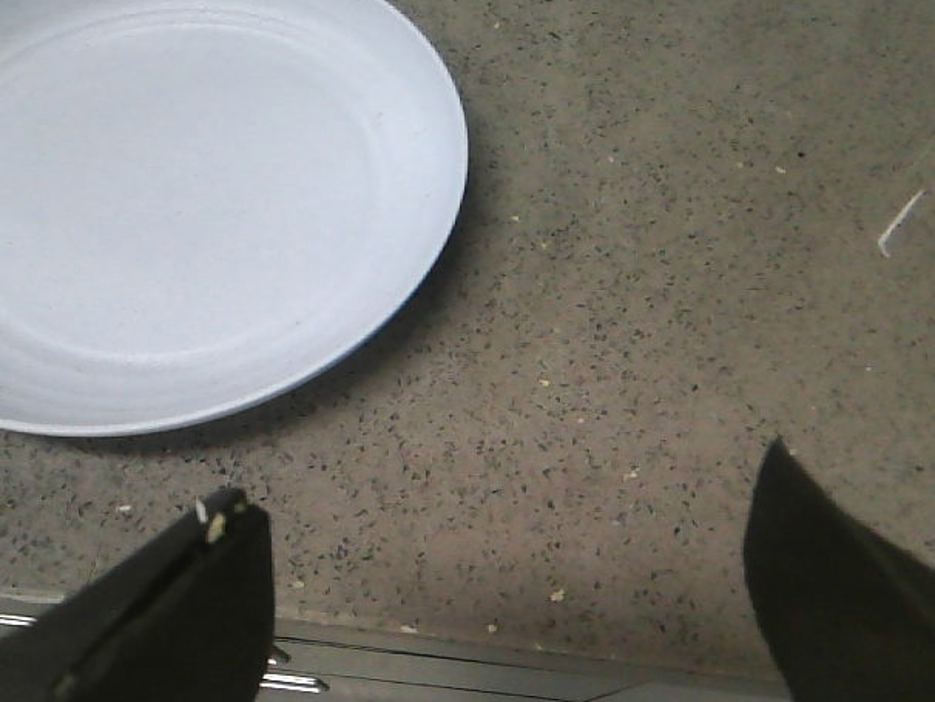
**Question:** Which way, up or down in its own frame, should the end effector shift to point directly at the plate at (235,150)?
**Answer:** Up.

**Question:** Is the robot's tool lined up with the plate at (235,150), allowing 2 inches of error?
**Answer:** nope

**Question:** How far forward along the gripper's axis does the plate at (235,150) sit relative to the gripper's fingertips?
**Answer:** 8.6 inches.

